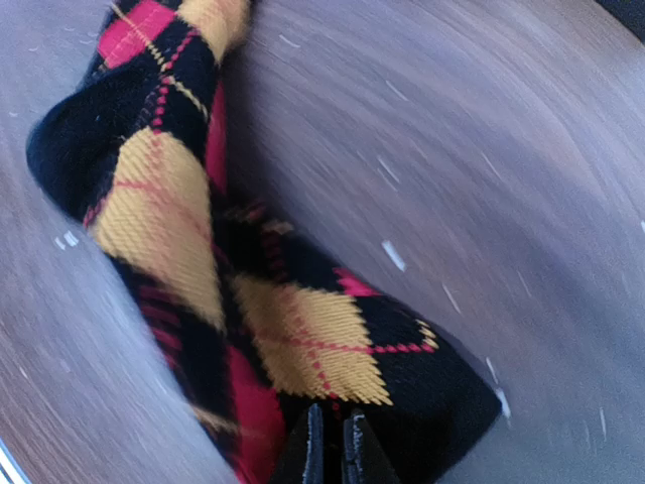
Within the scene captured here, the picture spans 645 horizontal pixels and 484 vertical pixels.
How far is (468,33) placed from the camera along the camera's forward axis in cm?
11.2

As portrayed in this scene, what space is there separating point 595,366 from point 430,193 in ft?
0.289

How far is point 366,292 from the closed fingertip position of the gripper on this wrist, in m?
0.041

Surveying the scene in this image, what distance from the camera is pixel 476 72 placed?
0.358 ft

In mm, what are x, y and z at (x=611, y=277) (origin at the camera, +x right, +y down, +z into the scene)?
(104, 14, 95)

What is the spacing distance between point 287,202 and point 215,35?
0.068 metres

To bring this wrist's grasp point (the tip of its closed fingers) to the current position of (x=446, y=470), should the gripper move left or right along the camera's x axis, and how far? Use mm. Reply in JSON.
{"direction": "right", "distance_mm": 37}

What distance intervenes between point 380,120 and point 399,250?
1.71 inches

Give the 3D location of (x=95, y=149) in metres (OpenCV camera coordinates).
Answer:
(-0.084, -0.033, 0.101)

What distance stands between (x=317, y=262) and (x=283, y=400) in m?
0.042

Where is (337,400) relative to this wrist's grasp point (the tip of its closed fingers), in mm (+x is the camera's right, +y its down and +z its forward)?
(1, -9, -3)

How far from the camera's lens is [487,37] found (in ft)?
0.365

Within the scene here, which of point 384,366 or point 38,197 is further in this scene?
point 38,197

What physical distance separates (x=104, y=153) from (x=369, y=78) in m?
0.098

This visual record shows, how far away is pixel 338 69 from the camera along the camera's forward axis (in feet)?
0.368

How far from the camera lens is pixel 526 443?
8.9cm

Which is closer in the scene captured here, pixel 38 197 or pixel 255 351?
pixel 255 351

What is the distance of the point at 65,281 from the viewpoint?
0.354 ft

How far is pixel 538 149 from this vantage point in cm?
10.3

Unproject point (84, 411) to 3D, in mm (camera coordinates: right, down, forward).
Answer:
(-96, 68, 100)

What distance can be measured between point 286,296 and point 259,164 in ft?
0.144

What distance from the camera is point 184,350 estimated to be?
0.264 ft

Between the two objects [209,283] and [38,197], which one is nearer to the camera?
[209,283]

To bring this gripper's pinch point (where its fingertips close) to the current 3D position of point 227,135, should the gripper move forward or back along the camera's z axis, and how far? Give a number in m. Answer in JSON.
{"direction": "forward", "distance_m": 0.019}

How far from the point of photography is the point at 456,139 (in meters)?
0.106
